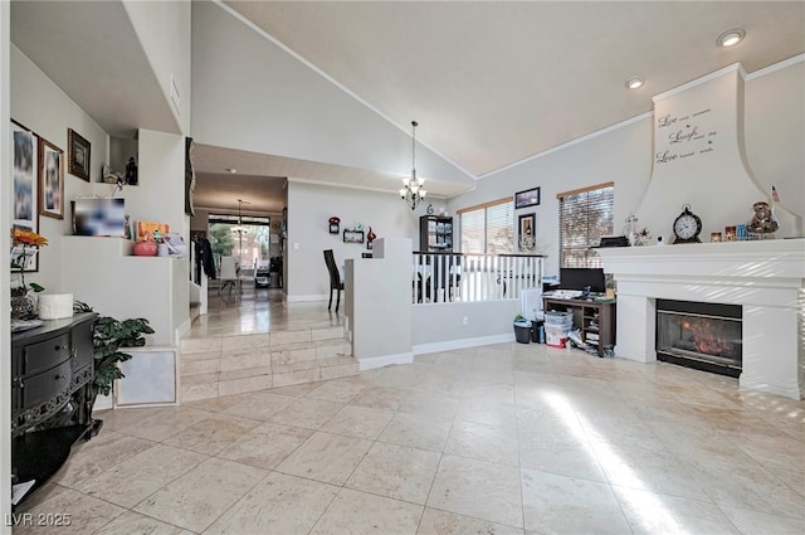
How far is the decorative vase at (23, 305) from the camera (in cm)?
194.6
